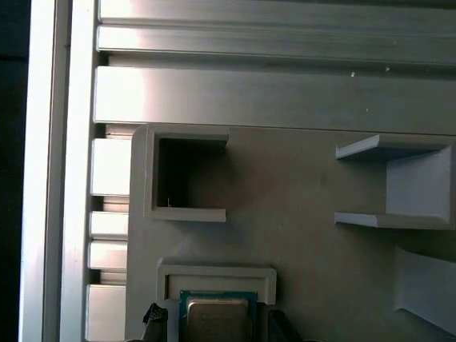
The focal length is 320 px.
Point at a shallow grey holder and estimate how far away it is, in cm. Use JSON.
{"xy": [421, 167], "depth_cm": 14.1}
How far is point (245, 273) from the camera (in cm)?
15.5
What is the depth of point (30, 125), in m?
0.172
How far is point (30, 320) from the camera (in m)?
0.171
